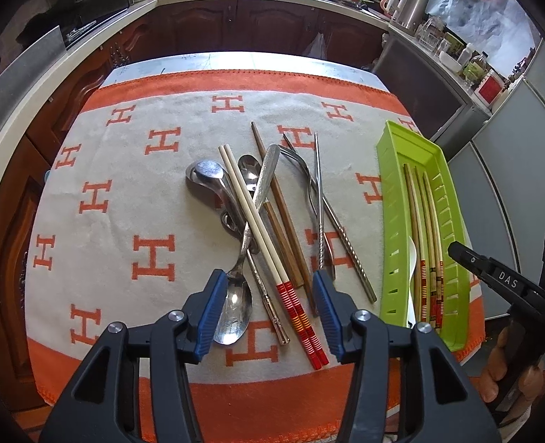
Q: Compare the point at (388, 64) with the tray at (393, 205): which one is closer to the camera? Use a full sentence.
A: Comparing how far the point at (388, 64) and the tray at (393, 205) are from the camera, the nearer is the tray at (393, 205).
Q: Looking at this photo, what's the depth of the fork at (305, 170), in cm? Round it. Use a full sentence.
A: The camera depth at the fork at (305, 170) is 25 centimeters.
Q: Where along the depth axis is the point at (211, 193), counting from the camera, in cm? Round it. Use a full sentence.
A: The point at (211, 193) appears at a camera distance of 22 centimeters.
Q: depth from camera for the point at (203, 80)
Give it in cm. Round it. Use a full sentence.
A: The camera depth at the point at (203, 80) is 30 centimeters.
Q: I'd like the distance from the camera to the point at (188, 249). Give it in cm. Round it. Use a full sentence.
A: From the look of it, the point at (188, 249) is 19 centimeters from the camera.
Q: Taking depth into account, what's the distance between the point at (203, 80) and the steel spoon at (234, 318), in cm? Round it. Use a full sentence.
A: distance from the point at (203, 80) to the steel spoon at (234, 318) is roughly 36 centimeters
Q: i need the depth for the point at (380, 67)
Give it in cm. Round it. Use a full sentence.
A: The point at (380, 67) is at a depth of 79 centimeters.
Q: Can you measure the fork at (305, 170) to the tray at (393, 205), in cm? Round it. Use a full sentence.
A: The actual distance between the fork at (305, 170) and the tray at (393, 205) is close to 11 centimeters.
